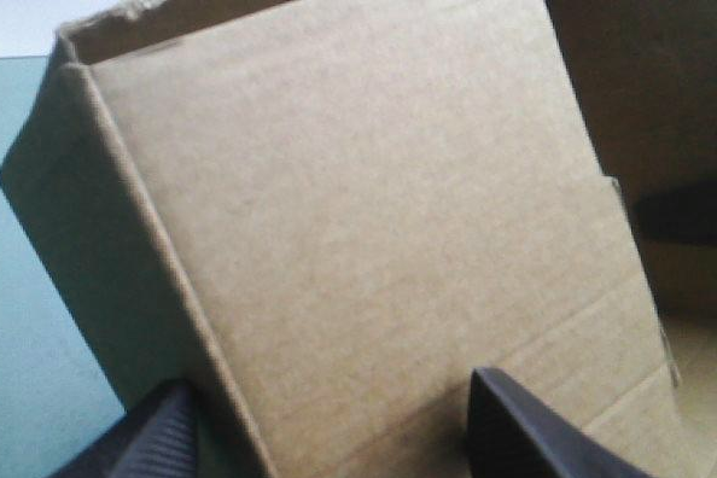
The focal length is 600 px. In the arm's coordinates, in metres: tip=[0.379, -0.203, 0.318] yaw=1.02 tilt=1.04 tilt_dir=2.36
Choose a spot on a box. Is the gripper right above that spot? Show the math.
Box: at (310, 208)
Spot straight below the gripper: (334, 416)
Gap right in the image ≈ -0.014 m
Gap up in the image ≈ 0.030 m
Image right, in the arm's axes = (cos(yaw), sin(yaw)) = (cos(1.02), sin(1.02)) = (0.523, 0.852)
Image up, in the arm's axes = (-sin(yaw), cos(yaw)) = (-0.852, 0.523)
Move = gap right × image right + gap up × image up = -0.014 × (0.523, 0.852) + 0.030 × (-0.852, 0.523) = (-0.033, 0.004) m
Goal = tip + move = (0.379, -0.203) + (-0.033, 0.004) = (0.346, -0.199) m
Length of the move = √((-0.033)² + 0.004²) = 0.033 m
Lined up (within 0.02 m)? 0.033 ≥ 0.02, so no
